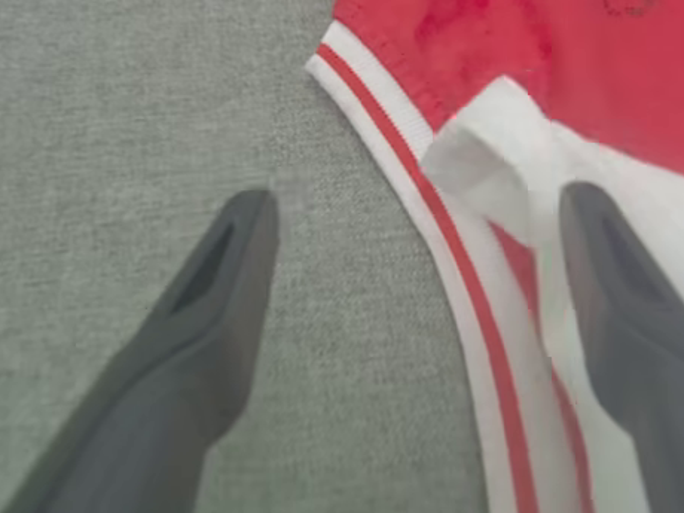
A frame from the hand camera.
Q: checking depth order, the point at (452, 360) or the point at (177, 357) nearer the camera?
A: The point at (177, 357)
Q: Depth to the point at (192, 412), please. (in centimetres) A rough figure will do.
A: 8 cm
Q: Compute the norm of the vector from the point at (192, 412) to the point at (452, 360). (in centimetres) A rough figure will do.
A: 7 cm
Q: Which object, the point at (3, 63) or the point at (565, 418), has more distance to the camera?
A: The point at (3, 63)
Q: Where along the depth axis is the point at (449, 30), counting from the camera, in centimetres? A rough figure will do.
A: 18 cm
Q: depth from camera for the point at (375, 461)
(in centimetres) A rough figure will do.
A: 14 cm
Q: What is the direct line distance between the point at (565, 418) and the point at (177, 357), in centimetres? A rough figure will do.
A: 8 cm
